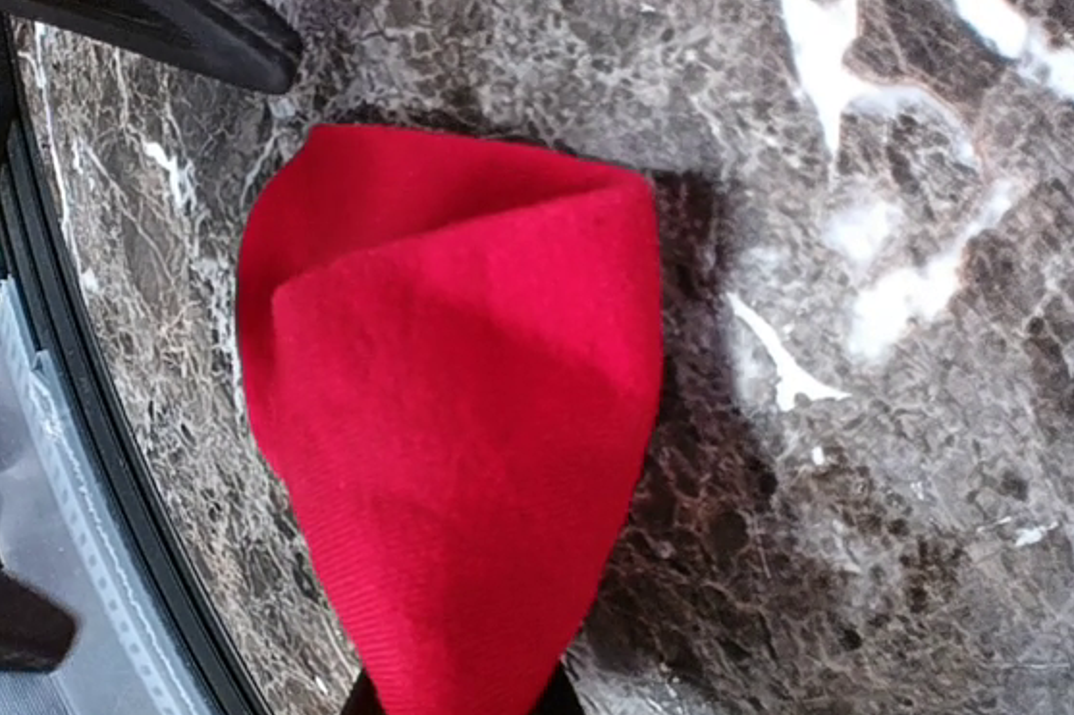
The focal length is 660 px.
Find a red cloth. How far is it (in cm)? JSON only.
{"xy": [450, 326], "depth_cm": 6.6}
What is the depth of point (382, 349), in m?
0.07
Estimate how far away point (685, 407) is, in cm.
8.0
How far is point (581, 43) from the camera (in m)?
0.08
